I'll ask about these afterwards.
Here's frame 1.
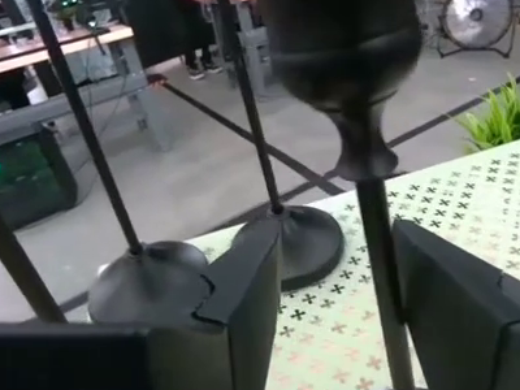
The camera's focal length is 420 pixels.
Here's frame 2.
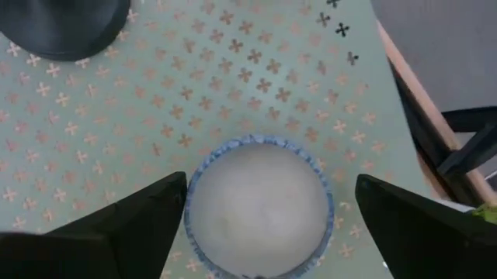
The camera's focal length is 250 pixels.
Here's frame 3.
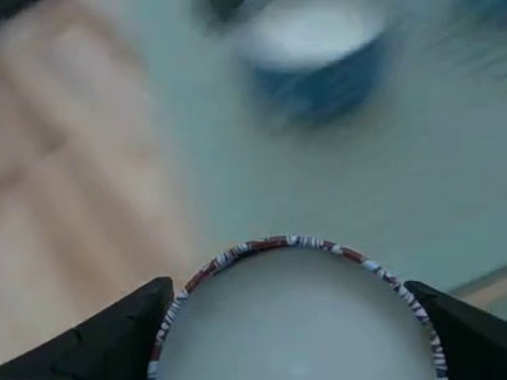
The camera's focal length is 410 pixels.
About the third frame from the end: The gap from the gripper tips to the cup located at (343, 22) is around 2.3 in.
